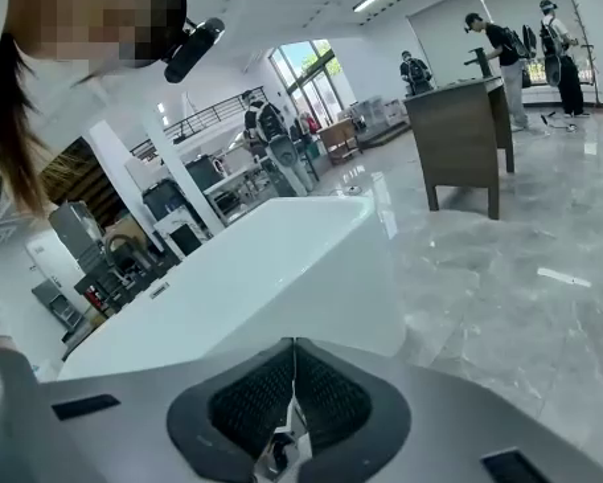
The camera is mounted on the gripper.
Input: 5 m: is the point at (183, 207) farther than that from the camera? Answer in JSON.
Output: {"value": false}
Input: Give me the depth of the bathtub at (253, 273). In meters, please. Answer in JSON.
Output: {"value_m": 0.96}
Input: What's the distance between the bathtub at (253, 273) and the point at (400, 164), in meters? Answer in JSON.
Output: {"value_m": 2.37}
